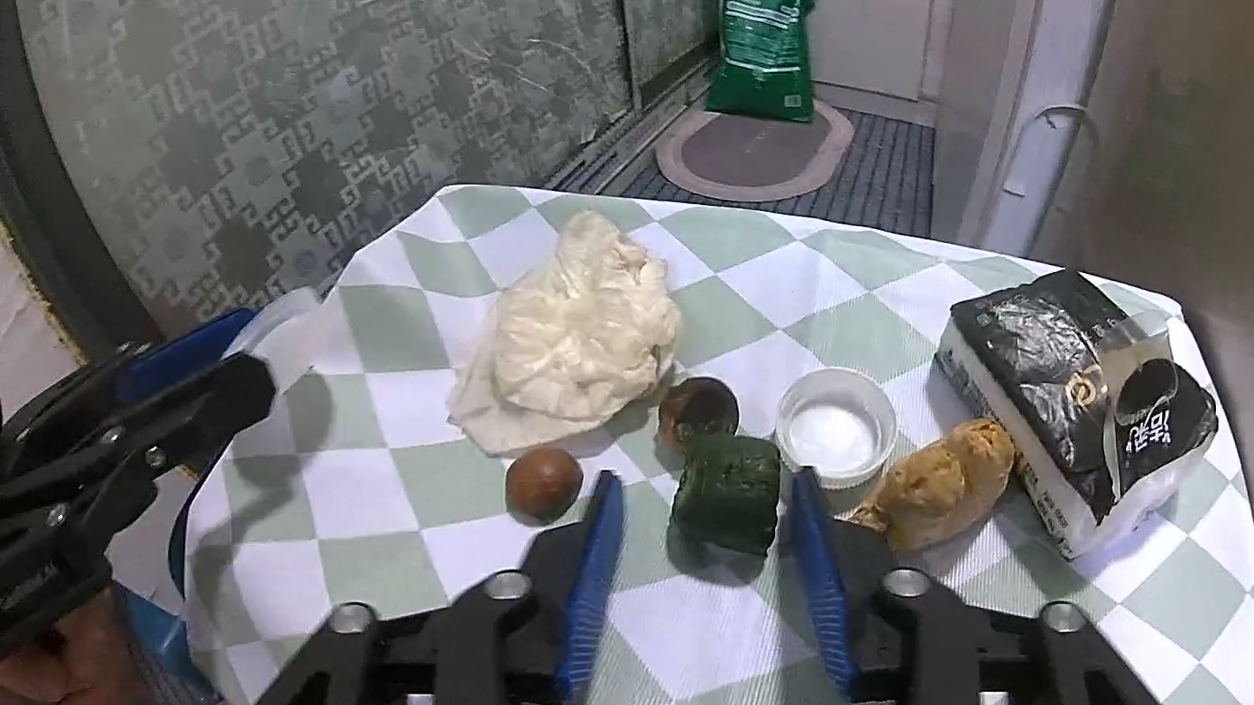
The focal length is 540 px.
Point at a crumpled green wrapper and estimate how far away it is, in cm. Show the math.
Location: (727, 494)
Opposite edges: (719, 545), (736, 436)
Size in pixels = √((736 - 719)² + (545 - 436)²) = 110 px
Real size ≈ 2.4 cm
Depth = focal length × real size / size in pixels = 540 × 2.4 / 110 = 11.8 cm
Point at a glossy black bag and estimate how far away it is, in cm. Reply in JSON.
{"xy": [1079, 399], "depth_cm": 10.2}
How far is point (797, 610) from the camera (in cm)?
10.5
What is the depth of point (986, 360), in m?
0.120
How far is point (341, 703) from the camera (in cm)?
4.5
